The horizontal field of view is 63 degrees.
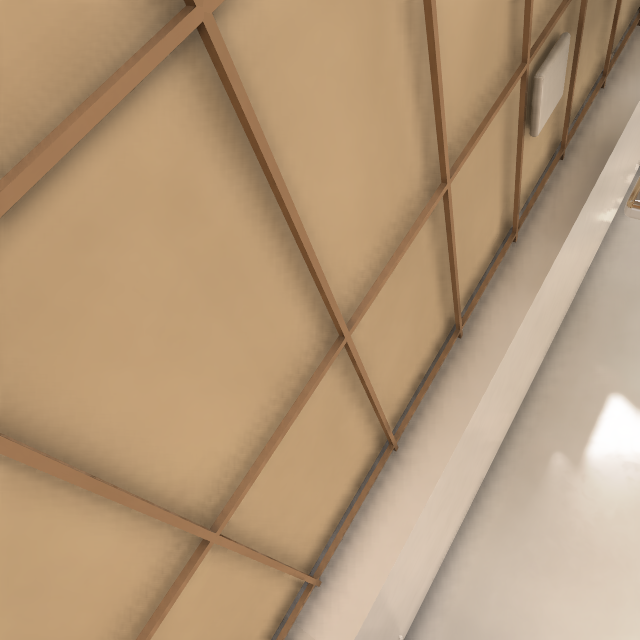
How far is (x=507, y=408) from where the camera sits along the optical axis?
0.899 meters

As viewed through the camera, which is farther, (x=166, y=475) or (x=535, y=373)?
(x=535, y=373)

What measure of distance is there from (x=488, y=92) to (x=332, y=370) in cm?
32.9

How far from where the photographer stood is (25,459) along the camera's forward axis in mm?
222

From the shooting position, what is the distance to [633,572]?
0.842 meters

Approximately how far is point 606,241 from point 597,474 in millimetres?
529

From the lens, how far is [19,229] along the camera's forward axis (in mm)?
204

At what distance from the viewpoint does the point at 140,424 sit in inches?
11.72

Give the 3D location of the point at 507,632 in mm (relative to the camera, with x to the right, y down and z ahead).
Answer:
(301, 502, 844)

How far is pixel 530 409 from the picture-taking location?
1.020m

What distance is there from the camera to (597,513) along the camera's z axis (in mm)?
899

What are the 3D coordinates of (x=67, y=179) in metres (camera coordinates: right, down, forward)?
(-0.102, -0.057, 0.213)

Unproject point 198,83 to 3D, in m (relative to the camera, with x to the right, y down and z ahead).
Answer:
(-0.057, -0.111, 0.247)

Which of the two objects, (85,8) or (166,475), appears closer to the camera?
(85,8)

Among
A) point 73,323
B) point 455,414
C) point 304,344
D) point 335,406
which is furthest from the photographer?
point 455,414

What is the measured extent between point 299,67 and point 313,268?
122 mm

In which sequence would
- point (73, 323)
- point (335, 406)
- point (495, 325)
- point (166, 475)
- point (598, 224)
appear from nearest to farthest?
point (73, 323)
point (166, 475)
point (335, 406)
point (495, 325)
point (598, 224)

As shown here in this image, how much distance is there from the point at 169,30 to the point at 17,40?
0.055m

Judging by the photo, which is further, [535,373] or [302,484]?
[535,373]

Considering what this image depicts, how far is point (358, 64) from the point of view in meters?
0.344

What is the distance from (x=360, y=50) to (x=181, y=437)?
273 millimetres

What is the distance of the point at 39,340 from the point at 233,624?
38.9 centimetres

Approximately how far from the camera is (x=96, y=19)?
0.200 m
